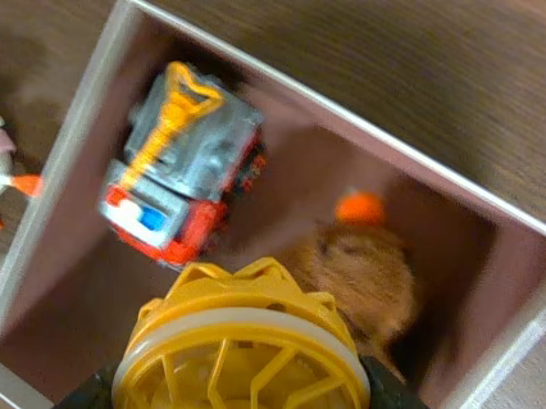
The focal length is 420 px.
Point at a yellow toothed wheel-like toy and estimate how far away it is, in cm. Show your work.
Pixel: (244, 389)
Endpoints: (123, 360), (358, 360)
Size in the image = 358 − 123 = 235 px
Real size ≈ 4.5 cm
Depth = focal length × real size / size in the image = 420 × 4.5 / 235 = 8.0 cm
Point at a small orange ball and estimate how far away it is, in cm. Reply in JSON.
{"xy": [360, 210], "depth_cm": 20.6}
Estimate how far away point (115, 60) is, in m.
0.18
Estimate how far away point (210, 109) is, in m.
0.18
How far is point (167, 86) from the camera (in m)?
0.18
